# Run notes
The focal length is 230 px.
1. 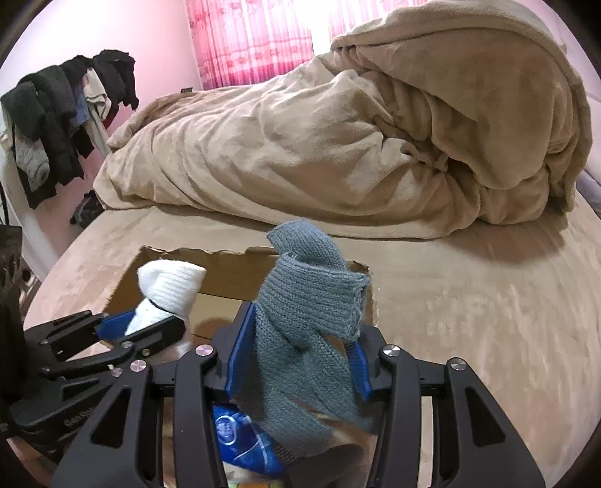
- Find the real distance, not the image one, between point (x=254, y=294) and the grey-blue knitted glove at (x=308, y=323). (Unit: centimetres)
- 13.8 centimeters.
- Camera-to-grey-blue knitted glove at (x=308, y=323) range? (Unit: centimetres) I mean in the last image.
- 10.8 centimeters.
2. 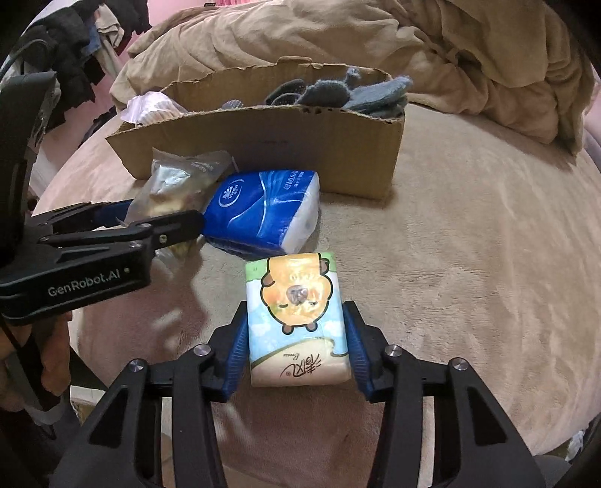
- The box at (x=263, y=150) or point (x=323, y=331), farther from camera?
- The box at (x=263, y=150).
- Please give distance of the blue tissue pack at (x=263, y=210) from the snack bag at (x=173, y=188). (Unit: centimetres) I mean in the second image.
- 7.0 centimeters.
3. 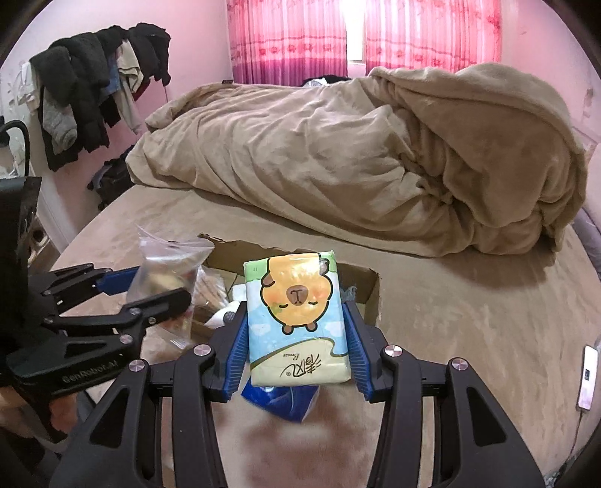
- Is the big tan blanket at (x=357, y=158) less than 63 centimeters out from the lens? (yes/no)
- Yes.
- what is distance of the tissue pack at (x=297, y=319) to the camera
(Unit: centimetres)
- 9.8 centimeters.
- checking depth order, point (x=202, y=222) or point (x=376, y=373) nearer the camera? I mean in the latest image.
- Point (x=376, y=373).
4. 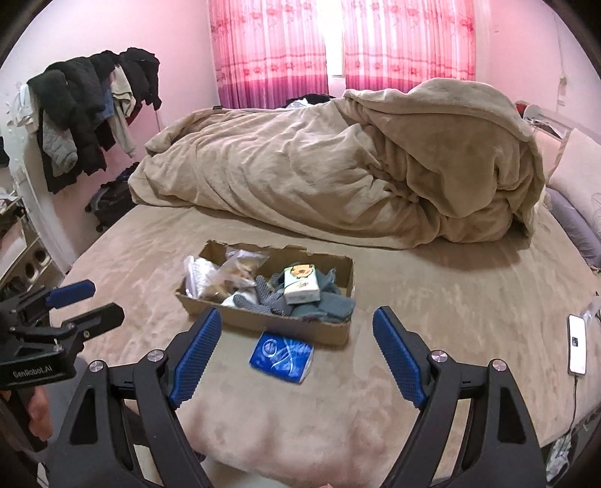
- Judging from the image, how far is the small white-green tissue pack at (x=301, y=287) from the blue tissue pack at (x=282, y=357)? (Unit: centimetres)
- 9.7 centimeters.
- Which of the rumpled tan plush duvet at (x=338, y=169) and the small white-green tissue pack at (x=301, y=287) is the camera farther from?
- The rumpled tan plush duvet.
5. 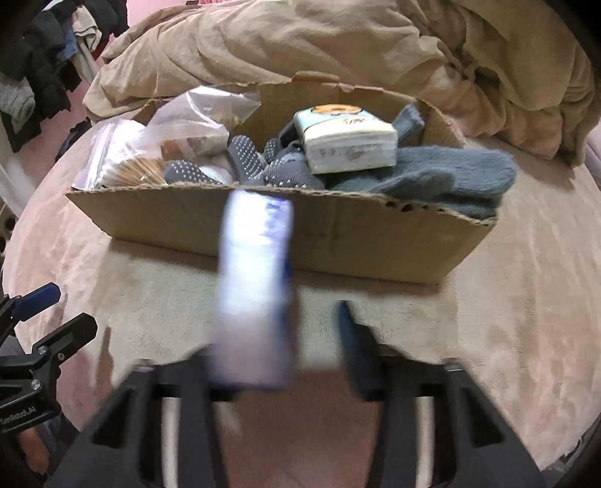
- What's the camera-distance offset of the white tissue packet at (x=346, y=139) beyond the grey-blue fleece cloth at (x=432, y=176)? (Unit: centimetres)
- 4.0 centimeters.
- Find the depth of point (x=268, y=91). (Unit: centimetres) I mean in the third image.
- 62.4 centimeters.
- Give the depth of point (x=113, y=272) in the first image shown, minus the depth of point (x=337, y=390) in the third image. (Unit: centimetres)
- 9.2 centimeters.
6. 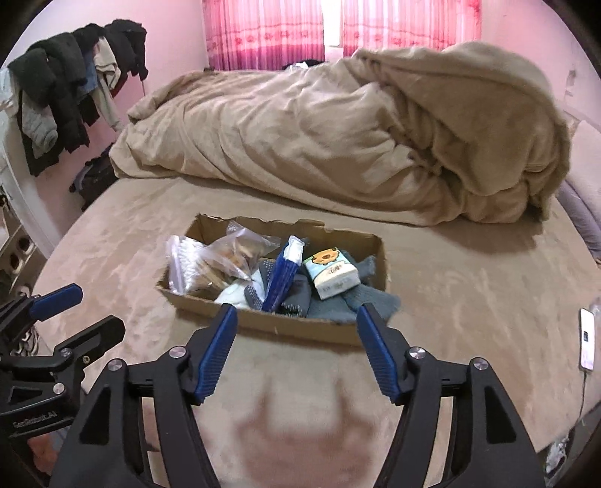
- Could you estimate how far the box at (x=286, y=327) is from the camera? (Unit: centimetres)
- 22.4 centimeters.
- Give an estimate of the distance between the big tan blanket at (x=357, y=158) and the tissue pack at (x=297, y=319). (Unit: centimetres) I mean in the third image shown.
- 30.1 centimeters.
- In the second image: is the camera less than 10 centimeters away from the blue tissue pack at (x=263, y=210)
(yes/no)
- No.
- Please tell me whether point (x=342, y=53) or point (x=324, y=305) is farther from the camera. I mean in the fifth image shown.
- Point (x=342, y=53).
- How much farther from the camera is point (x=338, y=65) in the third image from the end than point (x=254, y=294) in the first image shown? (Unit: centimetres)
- 178.8 centimeters.
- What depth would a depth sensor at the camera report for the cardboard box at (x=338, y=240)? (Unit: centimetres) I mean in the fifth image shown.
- 9.7 centimeters.
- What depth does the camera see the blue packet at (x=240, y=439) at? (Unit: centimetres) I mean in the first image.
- 12.8 centimeters.
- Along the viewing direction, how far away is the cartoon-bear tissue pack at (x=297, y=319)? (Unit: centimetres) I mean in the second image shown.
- 9.9 centimeters.
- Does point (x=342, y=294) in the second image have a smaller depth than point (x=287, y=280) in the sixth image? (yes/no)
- Yes.
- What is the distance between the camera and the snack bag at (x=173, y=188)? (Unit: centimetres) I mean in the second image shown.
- 14.2 centimeters.
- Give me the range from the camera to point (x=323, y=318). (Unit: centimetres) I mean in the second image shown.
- 9.8 centimeters.
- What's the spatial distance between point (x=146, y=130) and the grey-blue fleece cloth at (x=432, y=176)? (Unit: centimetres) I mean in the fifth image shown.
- 16.4 centimeters.
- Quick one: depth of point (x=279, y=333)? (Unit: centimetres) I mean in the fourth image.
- 30.6 centimeters.
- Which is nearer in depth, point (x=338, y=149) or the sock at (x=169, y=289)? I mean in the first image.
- The sock at (x=169, y=289).
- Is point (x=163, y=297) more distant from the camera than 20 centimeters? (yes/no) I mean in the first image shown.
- No.
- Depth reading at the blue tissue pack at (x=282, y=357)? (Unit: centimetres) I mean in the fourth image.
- 28.0 centimeters.
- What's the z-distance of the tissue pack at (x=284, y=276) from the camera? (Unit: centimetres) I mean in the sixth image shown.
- 21.6 centimeters.
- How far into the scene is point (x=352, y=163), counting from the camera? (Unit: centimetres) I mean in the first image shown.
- 26.9 centimeters.
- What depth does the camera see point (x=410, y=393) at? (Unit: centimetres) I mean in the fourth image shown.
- 6.7 centimeters.
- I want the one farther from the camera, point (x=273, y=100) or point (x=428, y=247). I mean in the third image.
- Point (x=273, y=100).
